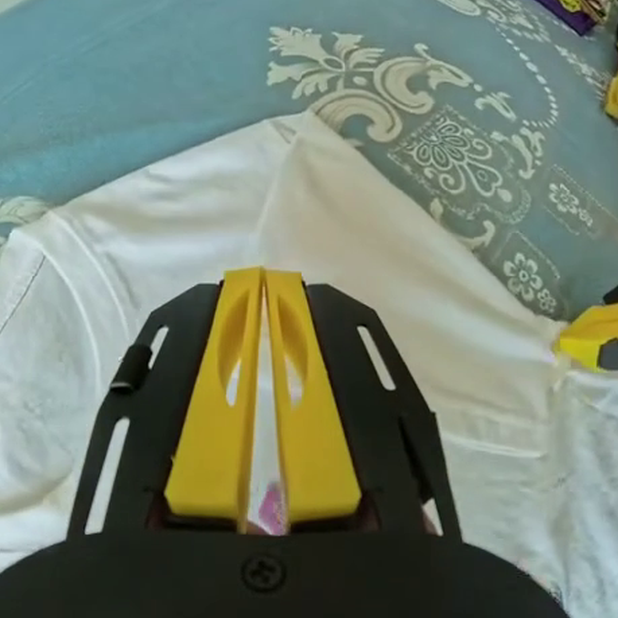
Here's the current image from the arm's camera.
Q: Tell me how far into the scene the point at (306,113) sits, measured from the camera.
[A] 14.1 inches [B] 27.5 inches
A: [A] 14.1 inches
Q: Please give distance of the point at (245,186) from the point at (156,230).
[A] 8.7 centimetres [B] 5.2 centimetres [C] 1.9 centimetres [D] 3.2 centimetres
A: [A] 8.7 centimetres
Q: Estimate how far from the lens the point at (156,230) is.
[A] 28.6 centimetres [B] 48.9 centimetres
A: [A] 28.6 centimetres
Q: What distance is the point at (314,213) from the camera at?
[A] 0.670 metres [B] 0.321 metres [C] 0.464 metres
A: [B] 0.321 metres
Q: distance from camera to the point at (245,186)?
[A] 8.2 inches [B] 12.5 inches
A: [B] 12.5 inches
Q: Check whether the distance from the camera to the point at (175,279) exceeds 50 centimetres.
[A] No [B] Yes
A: [A] No
